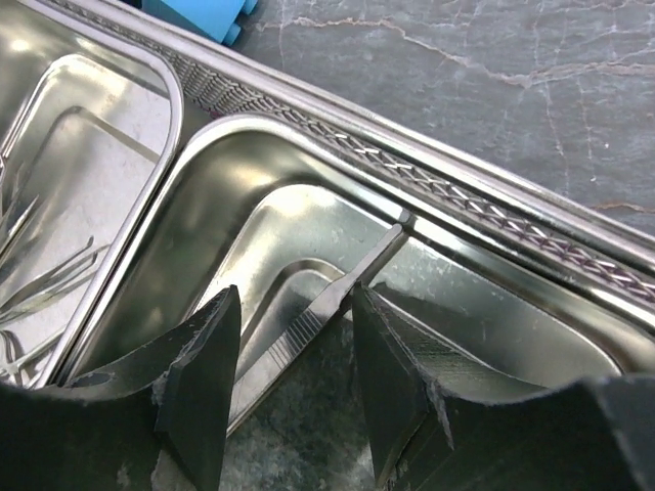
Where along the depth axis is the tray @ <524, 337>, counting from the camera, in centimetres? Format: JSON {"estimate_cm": 13.9}
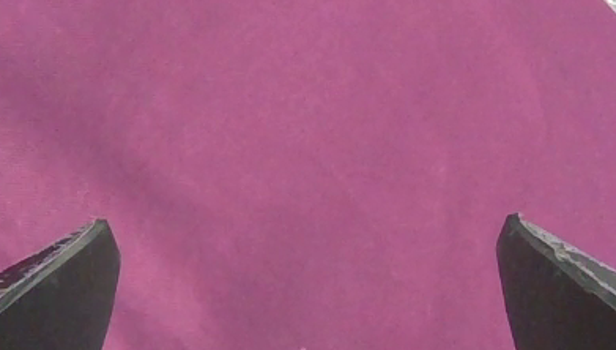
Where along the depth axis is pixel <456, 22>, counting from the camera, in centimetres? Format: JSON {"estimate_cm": 35.5}
